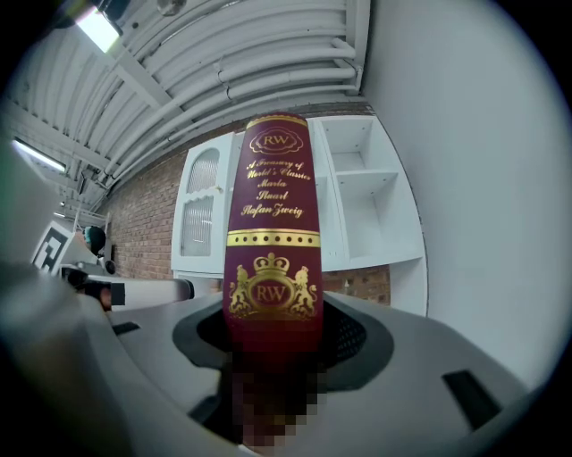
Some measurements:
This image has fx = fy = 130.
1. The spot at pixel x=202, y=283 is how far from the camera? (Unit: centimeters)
62.0 centimeters
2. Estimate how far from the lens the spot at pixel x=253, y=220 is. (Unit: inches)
2.6 inches
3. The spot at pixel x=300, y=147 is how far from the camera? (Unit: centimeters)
8.6 centimeters
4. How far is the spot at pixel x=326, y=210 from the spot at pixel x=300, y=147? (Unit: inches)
19.6 inches
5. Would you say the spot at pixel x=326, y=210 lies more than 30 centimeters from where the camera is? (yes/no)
Yes
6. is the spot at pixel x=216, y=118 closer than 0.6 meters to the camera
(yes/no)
No
